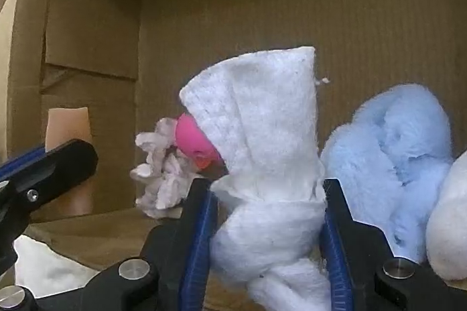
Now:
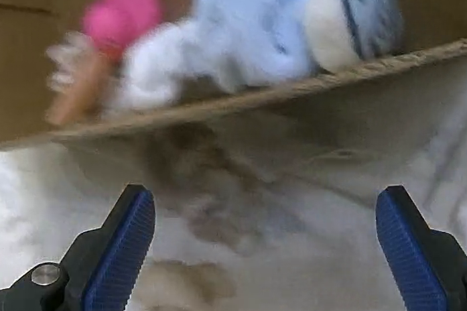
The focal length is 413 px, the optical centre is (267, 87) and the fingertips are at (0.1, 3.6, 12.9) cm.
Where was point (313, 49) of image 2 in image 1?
[430, 258]
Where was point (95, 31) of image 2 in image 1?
[189, 138]
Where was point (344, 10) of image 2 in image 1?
out of view
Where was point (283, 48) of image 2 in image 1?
[399, 240]
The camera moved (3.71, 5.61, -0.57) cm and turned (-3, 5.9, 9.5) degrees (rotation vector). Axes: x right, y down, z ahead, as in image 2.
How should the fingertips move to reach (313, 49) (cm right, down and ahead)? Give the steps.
In image 1: (430, 258)
Lens distortion: too large to triangulate
Estimated depth ~ 14.2 cm
Right of the camera = (x - centre x) * depth / focal length = (313 - 267) * 14.2 / 413 = 1.6 cm
Down from the camera = (y - centre y) * depth / focal length = (49 - 87) * 14.2 / 413 = -1.3 cm
Offset = (right, down, depth) - fingertips = (1.6, -1.3, 14.2) - (0.1, 3.6, 12.9) = (1.5, -4.9, 1.3) cm
If I closed now, would that point be between the fingertips? no
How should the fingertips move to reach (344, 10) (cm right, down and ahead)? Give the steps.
In image 1: out of view, so can't triangulate
Estimated depth ~ 13.1 cm
Right of the camera = (x - centre x) * depth / focal length = (344 - 267) * 13.1 / 413 = 2.4 cm
Down from the camera = (y - centre y) * depth / focal length = (10 - 87) * 13.1 / 413 = -2.4 cm
Offset = (right, down, depth) - fingertips = (2.4, -2.4, 13.1) - (0.1, 3.6, 12.9) = (2.3, -6.0, 0.2) cm
If I closed now, would that point be between the fingertips? no
